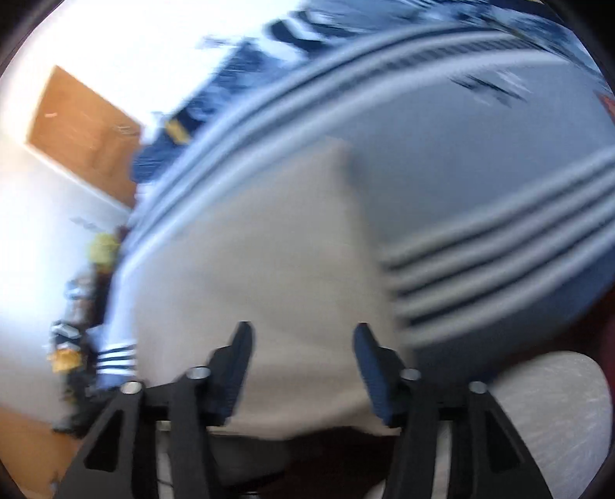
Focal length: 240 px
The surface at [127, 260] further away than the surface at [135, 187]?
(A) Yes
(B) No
B
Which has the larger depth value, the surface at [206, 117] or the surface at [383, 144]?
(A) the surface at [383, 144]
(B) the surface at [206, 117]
B
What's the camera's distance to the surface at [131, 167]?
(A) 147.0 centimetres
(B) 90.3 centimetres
B
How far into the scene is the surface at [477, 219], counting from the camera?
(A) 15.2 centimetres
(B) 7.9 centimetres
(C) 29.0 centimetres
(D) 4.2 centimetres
A
